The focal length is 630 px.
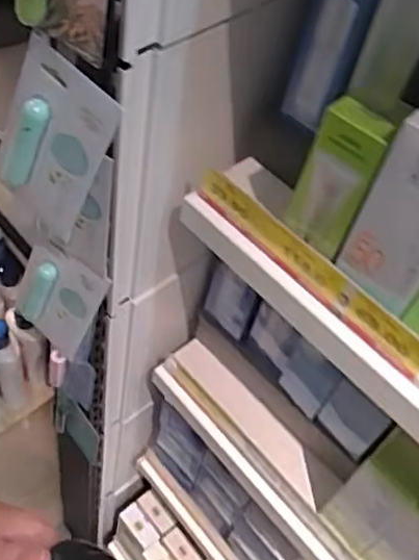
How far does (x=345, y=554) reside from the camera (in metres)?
0.68

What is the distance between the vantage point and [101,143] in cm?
40.7

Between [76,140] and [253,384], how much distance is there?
16.49 inches

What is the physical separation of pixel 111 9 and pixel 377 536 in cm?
52.7

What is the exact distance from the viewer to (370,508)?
24.29 inches

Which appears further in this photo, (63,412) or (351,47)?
(63,412)

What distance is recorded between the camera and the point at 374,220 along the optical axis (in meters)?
0.41

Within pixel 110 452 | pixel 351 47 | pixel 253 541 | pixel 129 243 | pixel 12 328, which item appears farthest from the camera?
pixel 110 452

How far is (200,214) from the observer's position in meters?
0.53

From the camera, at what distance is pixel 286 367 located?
75.9 cm

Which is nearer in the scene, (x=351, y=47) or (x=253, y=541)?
(x=351, y=47)

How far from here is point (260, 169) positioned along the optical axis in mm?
556

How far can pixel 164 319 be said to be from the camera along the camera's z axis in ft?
2.66

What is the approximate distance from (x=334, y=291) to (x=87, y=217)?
0.624 feet

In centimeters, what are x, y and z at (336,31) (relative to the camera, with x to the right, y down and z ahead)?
(8.9, -17.7, 45.3)

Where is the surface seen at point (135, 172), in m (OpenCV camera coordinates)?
(-0.070, -0.102, 0.582)

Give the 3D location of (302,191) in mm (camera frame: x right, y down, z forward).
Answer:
(63, -64, 457)

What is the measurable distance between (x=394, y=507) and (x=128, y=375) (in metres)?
0.39

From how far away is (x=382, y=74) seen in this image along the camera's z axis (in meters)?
0.44

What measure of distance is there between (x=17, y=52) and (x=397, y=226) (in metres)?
0.51

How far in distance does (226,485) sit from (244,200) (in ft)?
1.65

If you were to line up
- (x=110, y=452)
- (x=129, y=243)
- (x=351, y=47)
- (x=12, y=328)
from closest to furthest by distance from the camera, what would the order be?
(x=351, y=47)
(x=129, y=243)
(x=12, y=328)
(x=110, y=452)

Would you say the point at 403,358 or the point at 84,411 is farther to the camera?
the point at 84,411
